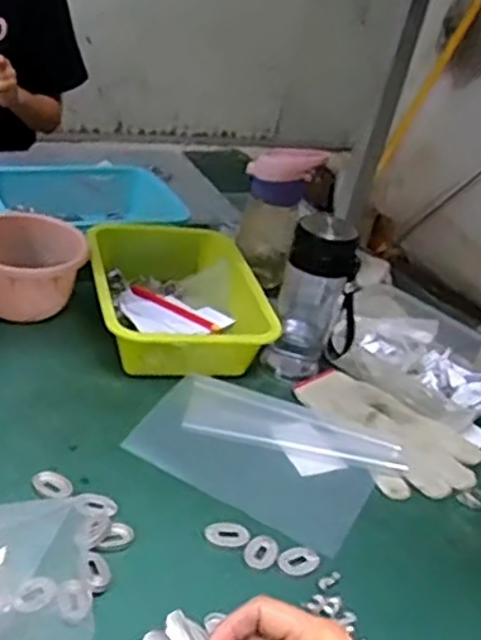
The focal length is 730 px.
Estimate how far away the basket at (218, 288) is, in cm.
88.6
